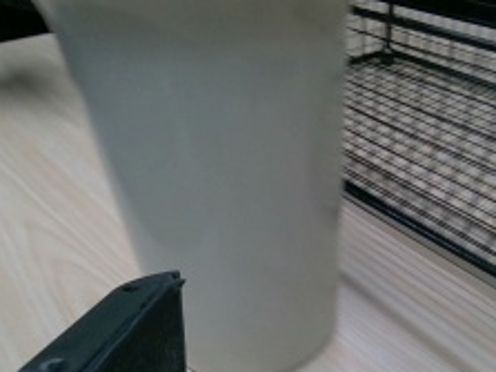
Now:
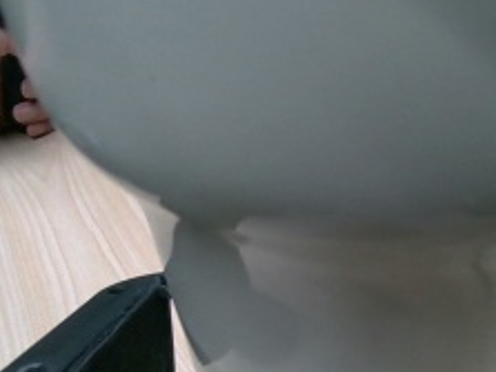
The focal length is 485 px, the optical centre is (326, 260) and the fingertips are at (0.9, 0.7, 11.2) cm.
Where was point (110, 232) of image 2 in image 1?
[30, 178]
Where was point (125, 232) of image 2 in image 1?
[49, 182]
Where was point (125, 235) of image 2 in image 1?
[50, 184]
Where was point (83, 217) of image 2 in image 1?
[2, 168]
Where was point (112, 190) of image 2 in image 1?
[27, 146]
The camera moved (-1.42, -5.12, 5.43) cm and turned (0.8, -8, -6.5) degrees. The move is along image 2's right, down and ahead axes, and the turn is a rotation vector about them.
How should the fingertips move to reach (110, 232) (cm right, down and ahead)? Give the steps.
In image 1: (30, 178)
Lens distortion: small
Without the rotation = (30, 178) rotated by (-0.8, 8, 6.5) degrees = (126, 163)
Disparity in y = 163 - 232 = -69 px
Pixels from centre = 163 - 260 = -97 px
Depth = (focal length · move down - pixels from centre · move ahead) / disparity = (485 · (-5.12) - (-97) · 5.43) / (-69) = (-2483.2 - (-526.71)) / (-69) = -1956.49 / (-69) = 28.4 cm
Right of the camera = (x - centre x) · depth / focal length = (110 - 326) · 28.4 / 485 = -12.6 cm
Down from the camera = (y - centre y) · depth / focal length = (232 - 260) · 28.4 / 485 = -1.6 cm
From the fingertips = (right, down, depth) - fingertips = (-12.6, -1.6, 28.4) - (0.9, 0.7, 11.2) = (-13.5, -2.3, 17.2) cm
Between the fingers? no
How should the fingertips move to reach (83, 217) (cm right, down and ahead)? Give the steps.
In image 1: (2, 168)
Lens distortion: small
Without the rotation = (2, 168) rotated by (-0.8, 8, 6.5) degrees = (103, 152)
Disparity in y = 152 - 217 = -65 px
Pixels from centre = 152 - 260 = -108 px
Depth = (focal length · move down - pixels from centre · move ahead) / disparity = (485 · (-5.12) - (-108) · 5.43) / (-65) = (-2483.2 - (-586.44)) / (-65) = -1896.76 / (-65) = 29.2 cm
Right of the camera = (x - centre x) · depth / focal length = (83 - 326) · 29.2 / 485 = -14.6 cm
Down from the camera = (y - centre y) · depth / focal length = (217 - 260) · 29.2 / 485 = -2.6 cm
From the fingertips = (right, down, depth) - fingertips = (-14.6, -2.6, 29.2) - (0.9, 0.7, 11.2) = (-15.5, -3.3, 18.0) cm
Between the fingers? no
